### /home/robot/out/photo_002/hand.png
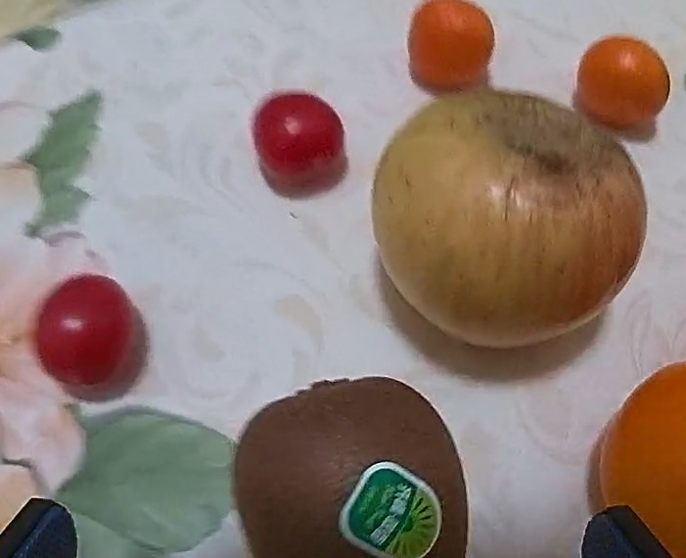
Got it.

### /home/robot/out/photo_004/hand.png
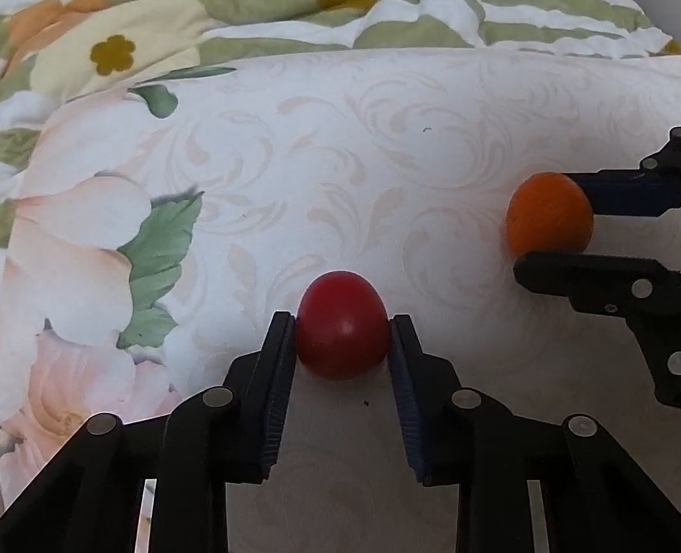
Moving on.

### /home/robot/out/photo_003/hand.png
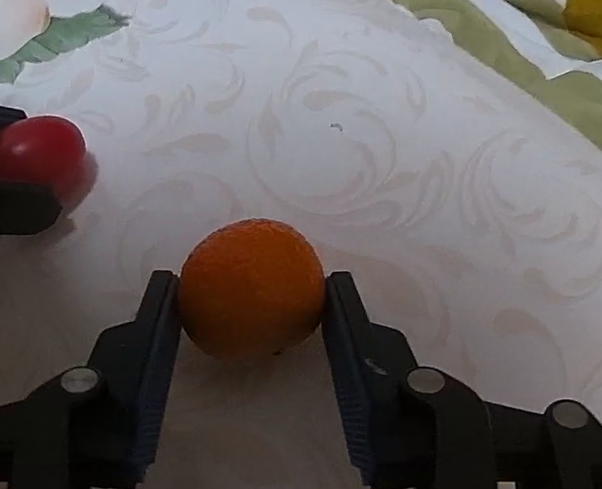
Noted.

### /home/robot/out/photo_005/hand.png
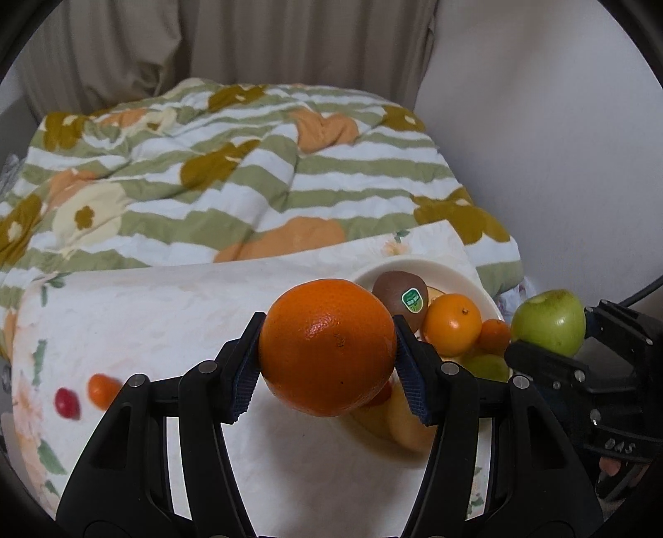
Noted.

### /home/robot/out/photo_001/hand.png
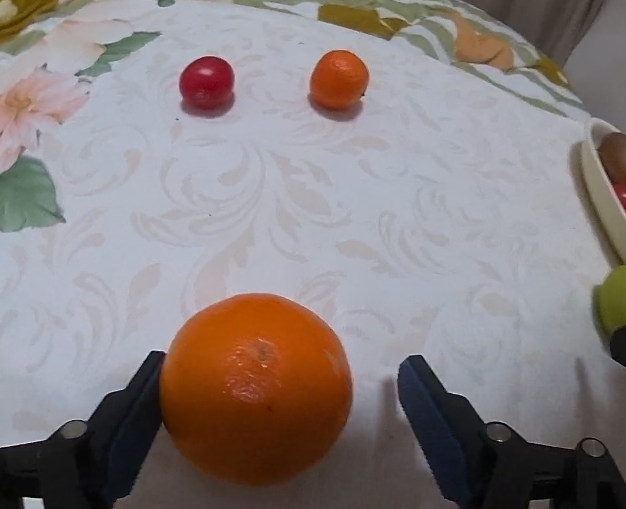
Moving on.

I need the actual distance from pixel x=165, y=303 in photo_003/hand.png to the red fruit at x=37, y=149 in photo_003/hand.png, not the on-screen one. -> 2.8 in
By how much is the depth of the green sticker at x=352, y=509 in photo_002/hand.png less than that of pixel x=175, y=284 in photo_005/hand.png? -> 4.6 in
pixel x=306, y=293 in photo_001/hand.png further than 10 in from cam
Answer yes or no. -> no
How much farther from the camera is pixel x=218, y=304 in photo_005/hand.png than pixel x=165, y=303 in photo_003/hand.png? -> 4.8 in
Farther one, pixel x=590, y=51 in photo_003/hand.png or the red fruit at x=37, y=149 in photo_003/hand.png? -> pixel x=590, y=51 in photo_003/hand.png
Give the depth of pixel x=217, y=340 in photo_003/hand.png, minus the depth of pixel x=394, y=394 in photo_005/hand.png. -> -2.3 in
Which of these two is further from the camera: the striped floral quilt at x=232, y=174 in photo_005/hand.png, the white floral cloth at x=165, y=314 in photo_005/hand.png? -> the striped floral quilt
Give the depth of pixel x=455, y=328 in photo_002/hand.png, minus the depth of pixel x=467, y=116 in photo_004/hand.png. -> -1.0 in
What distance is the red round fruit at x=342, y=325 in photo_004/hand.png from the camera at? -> 4.3 in
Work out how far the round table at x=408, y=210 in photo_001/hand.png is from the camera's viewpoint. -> 7.0 in
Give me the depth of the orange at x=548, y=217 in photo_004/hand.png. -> 4.8 in
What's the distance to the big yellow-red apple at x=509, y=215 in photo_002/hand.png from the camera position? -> 5.0 in
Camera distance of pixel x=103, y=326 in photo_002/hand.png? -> 6.1 in
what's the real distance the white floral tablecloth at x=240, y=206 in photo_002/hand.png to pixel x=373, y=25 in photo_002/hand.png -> 4.3 in
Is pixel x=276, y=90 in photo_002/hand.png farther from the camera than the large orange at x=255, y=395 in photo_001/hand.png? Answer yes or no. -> yes
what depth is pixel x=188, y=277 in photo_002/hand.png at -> 7.3 in
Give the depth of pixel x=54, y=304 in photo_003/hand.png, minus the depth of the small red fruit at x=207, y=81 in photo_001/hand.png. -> -1.1 in
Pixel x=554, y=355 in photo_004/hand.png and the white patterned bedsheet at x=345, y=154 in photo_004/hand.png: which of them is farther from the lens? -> the white patterned bedsheet at x=345, y=154 in photo_004/hand.png
